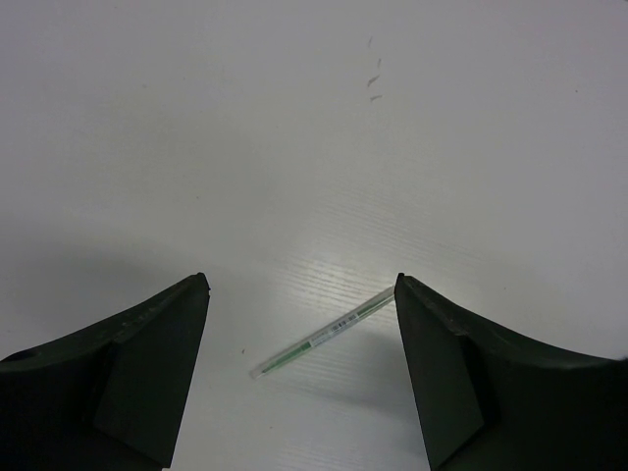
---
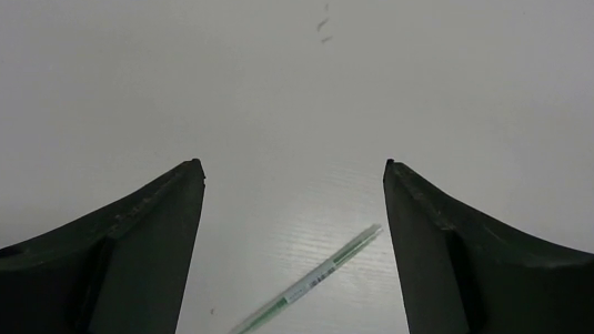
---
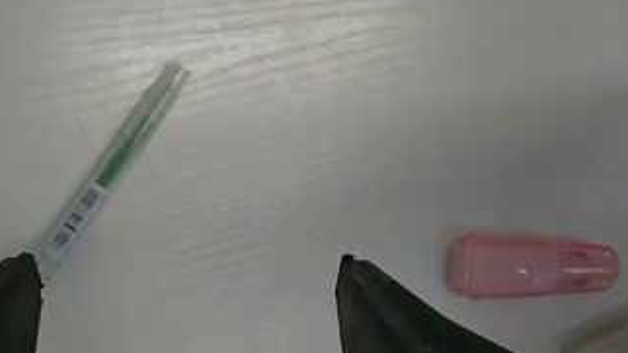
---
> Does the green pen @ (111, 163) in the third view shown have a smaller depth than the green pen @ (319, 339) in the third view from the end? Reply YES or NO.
YES
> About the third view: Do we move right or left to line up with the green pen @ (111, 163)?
left
